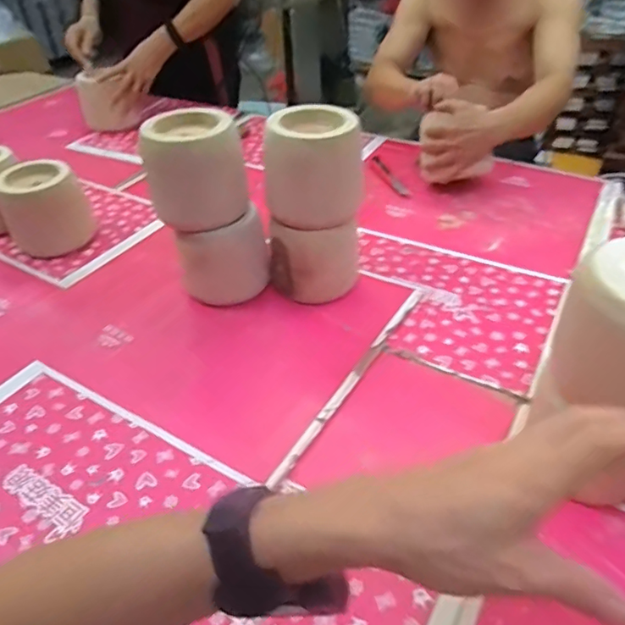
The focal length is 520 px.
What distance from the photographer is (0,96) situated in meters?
1.722

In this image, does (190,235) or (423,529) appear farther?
(190,235)

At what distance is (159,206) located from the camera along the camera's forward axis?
2.397ft

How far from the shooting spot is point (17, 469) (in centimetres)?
61.5

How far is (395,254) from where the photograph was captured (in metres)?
0.923

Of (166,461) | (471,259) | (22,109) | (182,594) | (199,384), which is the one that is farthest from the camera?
(22,109)

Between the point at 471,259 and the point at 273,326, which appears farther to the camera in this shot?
the point at 471,259

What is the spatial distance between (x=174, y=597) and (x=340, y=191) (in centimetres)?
52.5

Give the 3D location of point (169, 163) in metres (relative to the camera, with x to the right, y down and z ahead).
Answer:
(-0.187, -0.197, 0.698)

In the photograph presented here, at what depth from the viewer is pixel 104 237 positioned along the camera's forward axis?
100.6 cm

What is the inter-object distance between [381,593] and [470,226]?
71.2cm

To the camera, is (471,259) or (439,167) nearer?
(471,259)

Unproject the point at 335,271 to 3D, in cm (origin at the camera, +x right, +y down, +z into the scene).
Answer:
(3.6, -6.3, 79.4)

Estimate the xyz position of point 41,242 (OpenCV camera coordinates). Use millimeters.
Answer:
(-569, -146, 1121)

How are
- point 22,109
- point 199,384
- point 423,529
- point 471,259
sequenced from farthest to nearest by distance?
point 22,109, point 471,259, point 199,384, point 423,529

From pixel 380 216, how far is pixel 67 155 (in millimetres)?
888

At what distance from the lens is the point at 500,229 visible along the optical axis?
0.980 m

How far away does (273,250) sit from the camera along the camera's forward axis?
0.788 meters

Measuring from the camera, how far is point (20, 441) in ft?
2.139

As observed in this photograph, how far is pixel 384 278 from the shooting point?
0.852 m

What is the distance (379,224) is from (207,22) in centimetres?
78.8

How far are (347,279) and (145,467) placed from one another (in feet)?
1.294

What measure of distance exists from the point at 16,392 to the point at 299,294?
40.8cm
